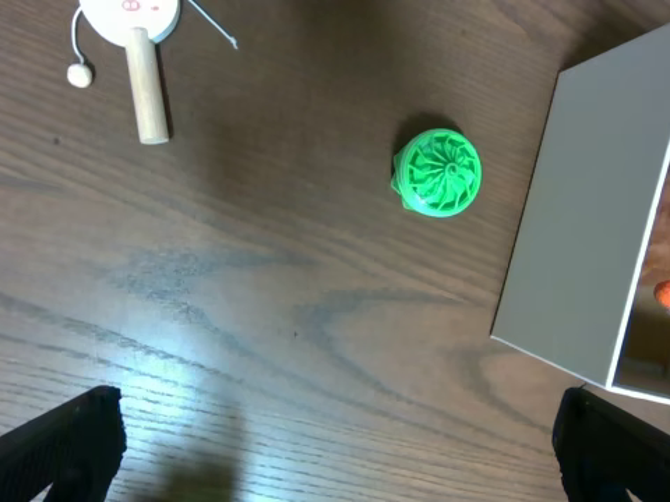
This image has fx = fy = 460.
Is it false that the green round toy sits left of the photo's centre?
=> Yes.
With the picture turned half a revolution, where would the green round toy lie relative to the gripper, left or right?
=> Left.
